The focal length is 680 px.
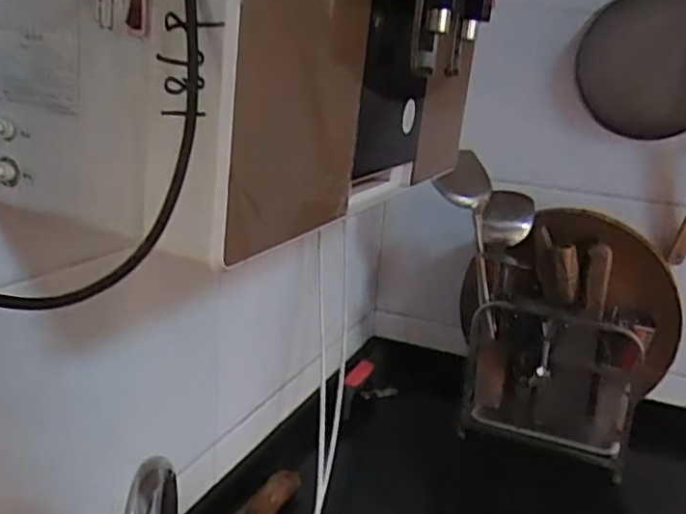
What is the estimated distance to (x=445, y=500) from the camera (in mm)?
1235

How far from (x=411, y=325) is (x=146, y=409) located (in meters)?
0.63

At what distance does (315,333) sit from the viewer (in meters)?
1.07

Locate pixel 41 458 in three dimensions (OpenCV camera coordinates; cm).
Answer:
(-37.3, 24.9, 85.6)

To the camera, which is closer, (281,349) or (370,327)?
(281,349)

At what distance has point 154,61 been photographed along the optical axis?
399mm

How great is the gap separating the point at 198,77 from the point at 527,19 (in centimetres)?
75.2

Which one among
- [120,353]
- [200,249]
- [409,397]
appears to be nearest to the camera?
[200,249]

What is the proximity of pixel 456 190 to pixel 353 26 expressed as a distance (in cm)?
46.6

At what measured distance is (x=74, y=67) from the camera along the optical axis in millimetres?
426

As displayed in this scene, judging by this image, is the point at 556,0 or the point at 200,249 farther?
the point at 556,0

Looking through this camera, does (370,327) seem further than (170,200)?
Yes

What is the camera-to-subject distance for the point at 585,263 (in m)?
0.99

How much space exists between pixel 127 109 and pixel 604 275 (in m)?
0.79

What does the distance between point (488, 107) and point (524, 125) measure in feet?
0.42

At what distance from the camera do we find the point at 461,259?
4.221 feet

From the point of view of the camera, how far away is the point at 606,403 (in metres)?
1.01

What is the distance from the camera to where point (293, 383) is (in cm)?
106.9

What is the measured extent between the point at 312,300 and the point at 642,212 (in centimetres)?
55.2

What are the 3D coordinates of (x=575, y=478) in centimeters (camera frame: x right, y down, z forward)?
(42.1, 40.1, 122.5)

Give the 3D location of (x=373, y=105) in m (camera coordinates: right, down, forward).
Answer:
(0.033, -0.161, 0.713)

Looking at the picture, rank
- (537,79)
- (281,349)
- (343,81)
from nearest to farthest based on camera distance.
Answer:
(343,81) → (281,349) → (537,79)

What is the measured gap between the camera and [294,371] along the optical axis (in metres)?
1.06
